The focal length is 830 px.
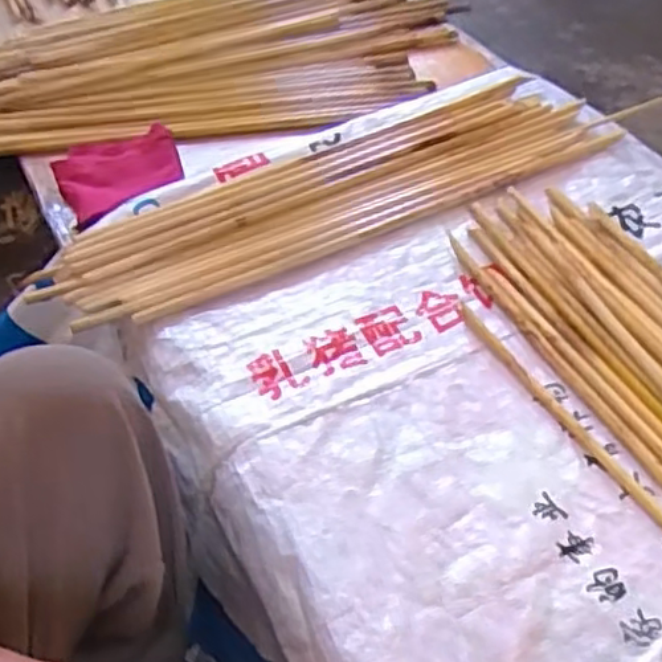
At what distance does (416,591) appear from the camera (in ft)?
1.615

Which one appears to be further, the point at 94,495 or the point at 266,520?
the point at 266,520

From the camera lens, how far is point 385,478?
547mm

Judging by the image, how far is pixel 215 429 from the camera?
1.912ft

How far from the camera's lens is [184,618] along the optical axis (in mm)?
644

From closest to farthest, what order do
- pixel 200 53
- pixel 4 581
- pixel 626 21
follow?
1. pixel 4 581
2. pixel 200 53
3. pixel 626 21

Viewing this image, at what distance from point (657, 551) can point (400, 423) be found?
0.180 m

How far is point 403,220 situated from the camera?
0.711m

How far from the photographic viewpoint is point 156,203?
75.0 centimetres

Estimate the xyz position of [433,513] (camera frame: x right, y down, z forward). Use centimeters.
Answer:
(6.5, 11.6, 53.1)

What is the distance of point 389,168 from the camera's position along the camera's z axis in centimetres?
74.3

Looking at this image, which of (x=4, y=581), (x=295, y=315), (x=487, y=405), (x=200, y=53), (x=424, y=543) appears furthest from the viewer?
(x=200, y=53)

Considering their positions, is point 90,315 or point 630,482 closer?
point 630,482

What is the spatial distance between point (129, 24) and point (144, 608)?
770 millimetres

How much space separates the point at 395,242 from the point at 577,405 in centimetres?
21.1

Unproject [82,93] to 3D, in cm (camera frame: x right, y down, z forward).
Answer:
(-28.4, -27.2, 94.9)

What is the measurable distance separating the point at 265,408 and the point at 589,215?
0.318 meters

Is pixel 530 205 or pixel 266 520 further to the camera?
pixel 530 205

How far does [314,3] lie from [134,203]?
441 mm

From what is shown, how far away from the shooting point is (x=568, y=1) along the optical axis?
143.1 cm

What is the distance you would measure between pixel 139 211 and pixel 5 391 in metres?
0.312

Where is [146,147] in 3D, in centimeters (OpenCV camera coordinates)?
(-19.5, -19.4, 87.7)

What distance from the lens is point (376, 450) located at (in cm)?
56.1
